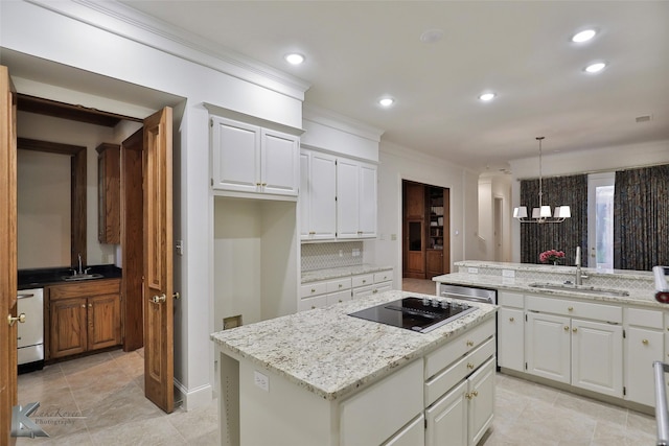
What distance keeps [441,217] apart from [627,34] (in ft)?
21.5

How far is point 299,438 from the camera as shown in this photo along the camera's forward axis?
1.28 m

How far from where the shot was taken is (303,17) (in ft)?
7.50

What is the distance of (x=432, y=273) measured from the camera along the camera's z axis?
8672 mm

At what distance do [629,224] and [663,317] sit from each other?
13.6 ft

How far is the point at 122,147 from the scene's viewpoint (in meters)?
3.72

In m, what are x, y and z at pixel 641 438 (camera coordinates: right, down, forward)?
(2.14, 1.51, 2.31)

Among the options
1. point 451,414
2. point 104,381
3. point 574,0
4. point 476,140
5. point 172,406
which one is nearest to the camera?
point 451,414

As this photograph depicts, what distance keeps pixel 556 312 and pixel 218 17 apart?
12.0ft

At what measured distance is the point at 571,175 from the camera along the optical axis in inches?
252

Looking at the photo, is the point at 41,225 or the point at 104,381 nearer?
the point at 104,381

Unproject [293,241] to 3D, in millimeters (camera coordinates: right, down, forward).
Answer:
(-425, 194, 3398)

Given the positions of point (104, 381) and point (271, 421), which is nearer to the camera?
point (271, 421)

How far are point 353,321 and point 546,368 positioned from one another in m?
2.27

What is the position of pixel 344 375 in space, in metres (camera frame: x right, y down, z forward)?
(0.04, 0.57, 1.24)

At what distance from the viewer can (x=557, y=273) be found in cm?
344

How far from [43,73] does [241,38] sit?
1321 millimetres

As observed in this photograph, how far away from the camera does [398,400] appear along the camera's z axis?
1419 mm

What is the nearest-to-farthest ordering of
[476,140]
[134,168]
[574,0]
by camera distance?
[574,0] < [134,168] < [476,140]

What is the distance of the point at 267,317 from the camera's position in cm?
367

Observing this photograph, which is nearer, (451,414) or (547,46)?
(451,414)

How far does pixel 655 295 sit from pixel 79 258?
516 cm

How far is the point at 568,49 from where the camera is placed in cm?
268
